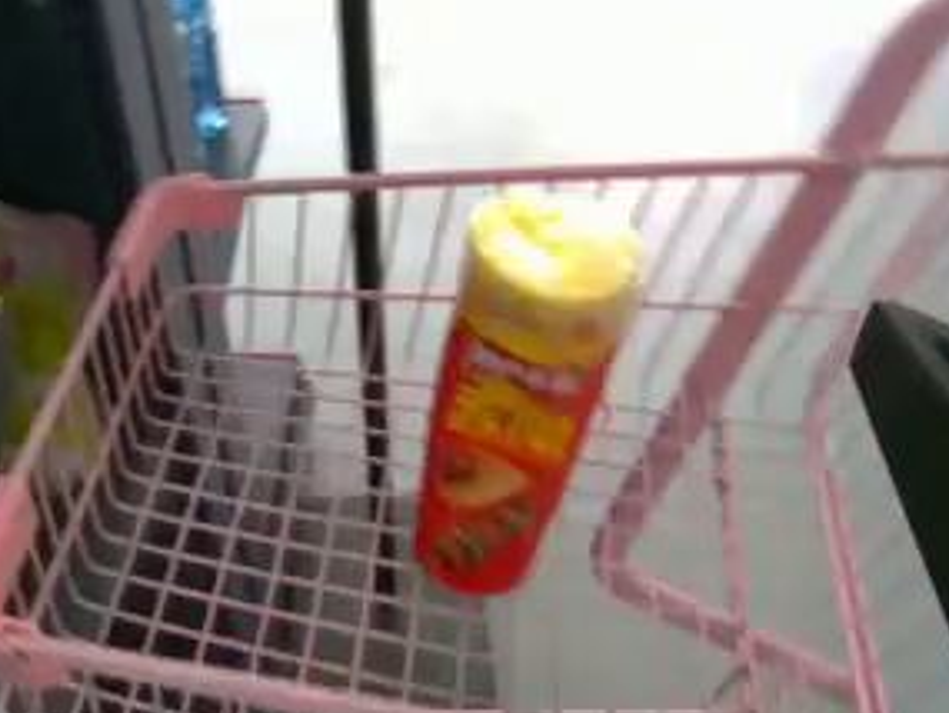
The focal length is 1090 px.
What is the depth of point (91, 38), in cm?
56.5
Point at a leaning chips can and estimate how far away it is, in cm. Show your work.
Pixel: (501, 431)
Endpoints: (441, 380), (598, 411)
Apparent size = sqrt((598 - 441)^2 + (411 - 380)^2) = 160 px
Physical size: about 6.6 cm
Distance from the camera = focal length * physical size / apparent size = 1090 * 6.6 / 160 = 45.0 cm
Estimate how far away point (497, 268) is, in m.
0.413
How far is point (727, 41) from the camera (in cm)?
212.8
